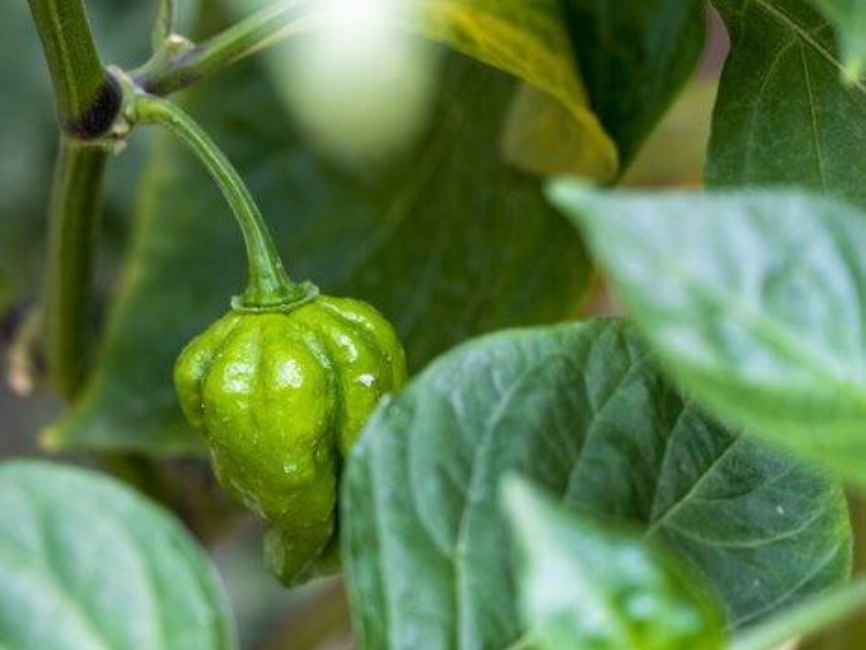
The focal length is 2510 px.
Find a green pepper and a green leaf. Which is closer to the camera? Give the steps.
Green pepper: at (288, 411), depth ≈ 36.5 cm
Green leaf: at (325, 240), depth ≈ 52.0 cm
Depths: 36.5 < 52.0
Closer: green pepper
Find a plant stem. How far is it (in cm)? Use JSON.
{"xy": [71, 264], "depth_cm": 45.0}
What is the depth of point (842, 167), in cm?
36.8
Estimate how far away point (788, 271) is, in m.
0.288
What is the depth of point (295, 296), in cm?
38.1
